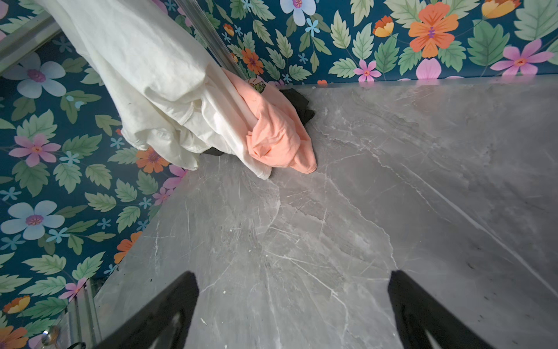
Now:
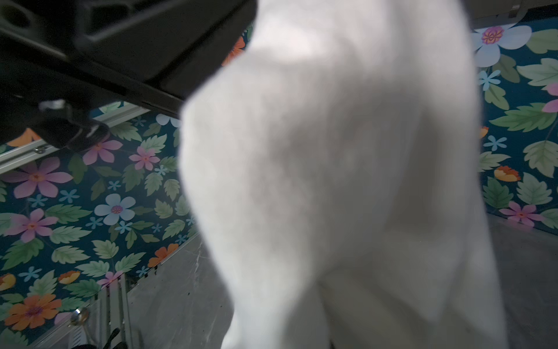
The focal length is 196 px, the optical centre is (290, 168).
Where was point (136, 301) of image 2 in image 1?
[102, 303]
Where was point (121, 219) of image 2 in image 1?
[48, 228]
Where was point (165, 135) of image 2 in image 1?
[48, 112]
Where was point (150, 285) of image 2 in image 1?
[114, 283]
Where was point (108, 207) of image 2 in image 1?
[19, 220]
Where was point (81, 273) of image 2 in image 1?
[31, 296]
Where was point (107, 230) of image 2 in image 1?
[37, 245]
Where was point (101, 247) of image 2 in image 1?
[40, 264]
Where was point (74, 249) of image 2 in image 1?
[4, 276]
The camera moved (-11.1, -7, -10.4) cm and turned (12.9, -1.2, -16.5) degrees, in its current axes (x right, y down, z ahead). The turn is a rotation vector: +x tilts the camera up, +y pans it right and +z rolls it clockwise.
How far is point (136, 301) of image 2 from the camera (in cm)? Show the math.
Same point in image 1: (102, 303)
Lens distortion: small, but non-square pixels can throw off triangulation
Depth by eye ~ 51.6 cm
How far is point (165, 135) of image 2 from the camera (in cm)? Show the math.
Same point in image 1: (48, 112)
Lens distortion: small
With the camera's turn undone = (48, 112) rotated by (-12.9, 1.2, 16.5) degrees = (92, 99)
Disparity in x = 92 - 165 = -73 px
Pixels from centre = 92 - 290 = -198 px
Depth = (focal length * move right - pixels from centre * move ahead) / disparity = (196 * (-11.1) - (-198) * (-10.4)) / (-73) = (-2175.6 - 2059.2) / (-73) = -4234.8 / (-73) = 58.0 cm
